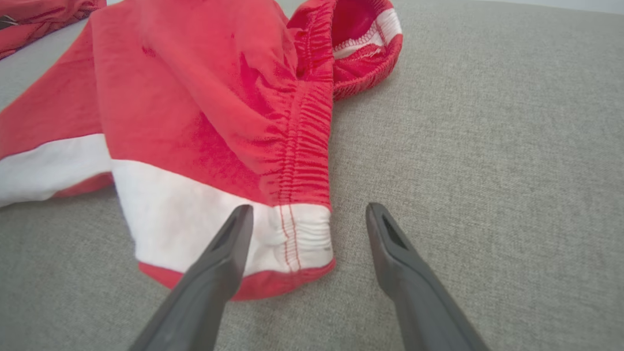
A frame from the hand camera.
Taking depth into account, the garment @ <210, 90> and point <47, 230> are 13 cm apart.
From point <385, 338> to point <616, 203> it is 12 cm.
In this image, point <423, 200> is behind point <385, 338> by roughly 3 cm.
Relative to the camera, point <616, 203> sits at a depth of 12 cm.
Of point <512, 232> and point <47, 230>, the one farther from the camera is point <47, 230>.
